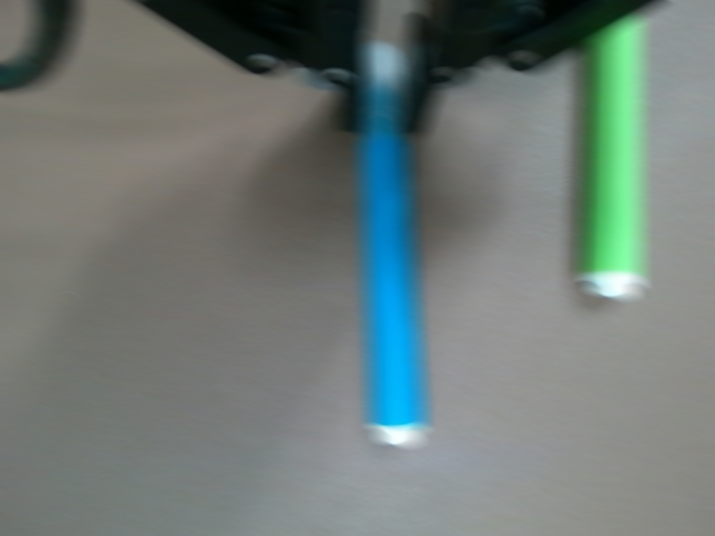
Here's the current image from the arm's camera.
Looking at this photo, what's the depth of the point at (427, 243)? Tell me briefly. I'd estimate 14.4 centimetres.
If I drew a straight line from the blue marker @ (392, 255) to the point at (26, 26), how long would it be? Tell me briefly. approx 17.7 centimetres
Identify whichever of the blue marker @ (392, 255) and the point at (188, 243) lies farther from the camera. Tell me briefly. The point at (188, 243).
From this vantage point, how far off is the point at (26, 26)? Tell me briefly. Depth: 17.4 centimetres.
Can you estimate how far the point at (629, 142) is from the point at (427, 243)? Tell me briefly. Looks like 7.0 centimetres.
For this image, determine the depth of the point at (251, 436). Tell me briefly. About 13.9 centimetres.
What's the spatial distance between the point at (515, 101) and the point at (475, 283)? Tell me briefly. Roughly 6.6 centimetres in a straight line.
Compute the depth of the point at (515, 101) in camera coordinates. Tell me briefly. Roughly 15.0 centimetres from the viewpoint.
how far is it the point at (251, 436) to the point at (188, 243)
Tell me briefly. Looks like 6.9 centimetres.
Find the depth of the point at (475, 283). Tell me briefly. Looks like 14.1 centimetres.
